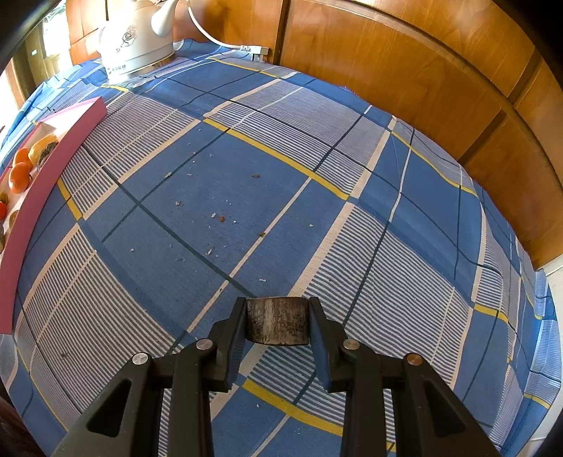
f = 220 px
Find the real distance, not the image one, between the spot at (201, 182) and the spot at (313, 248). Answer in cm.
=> 10.0
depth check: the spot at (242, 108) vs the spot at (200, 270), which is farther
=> spot at (242, 108)
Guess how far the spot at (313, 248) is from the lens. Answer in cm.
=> 15.0
